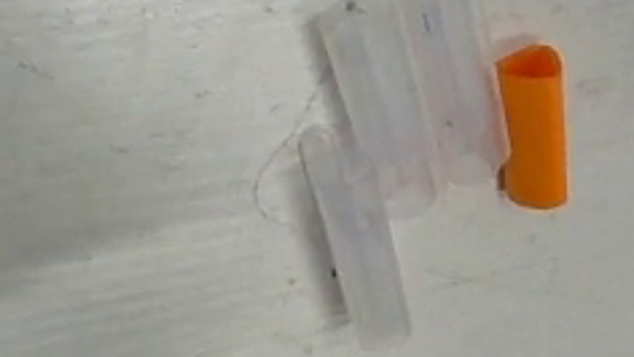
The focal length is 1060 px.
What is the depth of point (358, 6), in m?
0.173
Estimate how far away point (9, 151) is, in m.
0.159
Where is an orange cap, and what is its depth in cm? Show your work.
Location: (533, 79)
Edge pixels: (529, 47), (538, 207)
Span in the image = sqrt((538 - 529)^2 + (207 - 47)^2) = 160 px
Physical span ≈ 3.1 cm
Distance from the camera = focal length * physical span / span in the image = 1060 * 3.1 / 160 = 20.5 cm
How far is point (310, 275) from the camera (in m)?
0.201
